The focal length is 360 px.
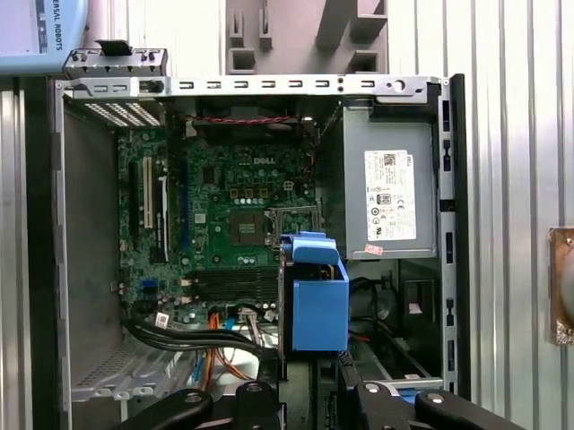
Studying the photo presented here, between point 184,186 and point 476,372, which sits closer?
point 184,186

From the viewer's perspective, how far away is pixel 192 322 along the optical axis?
0.437 m

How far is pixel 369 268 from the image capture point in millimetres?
457

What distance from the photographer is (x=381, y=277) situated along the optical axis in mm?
458

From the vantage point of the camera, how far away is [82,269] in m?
0.353

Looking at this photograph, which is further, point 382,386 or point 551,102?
point 551,102

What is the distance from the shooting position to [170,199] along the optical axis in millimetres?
372

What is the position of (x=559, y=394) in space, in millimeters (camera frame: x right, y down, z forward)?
(369, 238, 476)

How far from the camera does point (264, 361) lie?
0.449 ft

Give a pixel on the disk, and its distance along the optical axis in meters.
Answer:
(320, 305), 0.127 meters

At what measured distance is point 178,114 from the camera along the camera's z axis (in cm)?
38.0

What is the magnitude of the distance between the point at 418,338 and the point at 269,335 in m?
0.168

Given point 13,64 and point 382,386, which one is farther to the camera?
point 13,64

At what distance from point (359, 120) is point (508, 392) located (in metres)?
0.433

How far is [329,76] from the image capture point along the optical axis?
0.289 meters

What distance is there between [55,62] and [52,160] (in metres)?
0.212

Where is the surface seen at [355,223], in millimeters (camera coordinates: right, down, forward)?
(59, 4, 306)

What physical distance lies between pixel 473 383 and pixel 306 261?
1.534 feet
